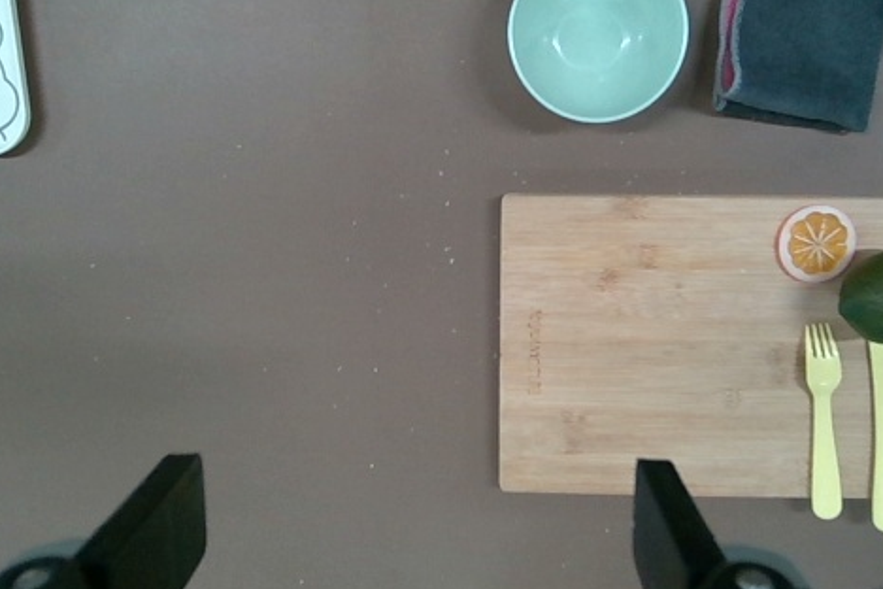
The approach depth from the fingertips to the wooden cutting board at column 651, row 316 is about 38.6 cm.
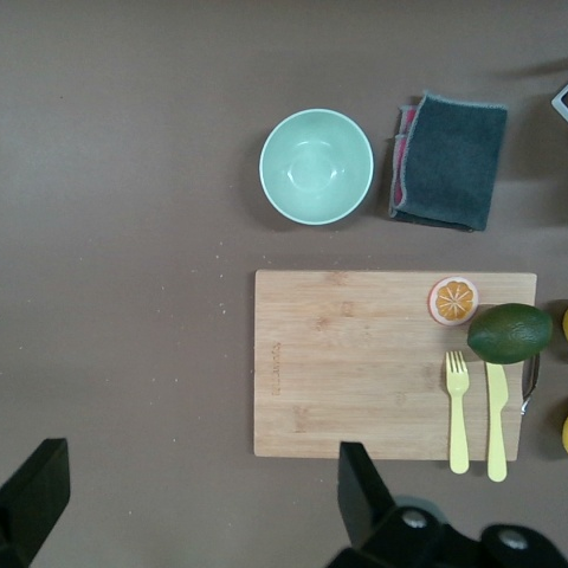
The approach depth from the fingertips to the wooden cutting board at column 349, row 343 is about 38.5 cm.
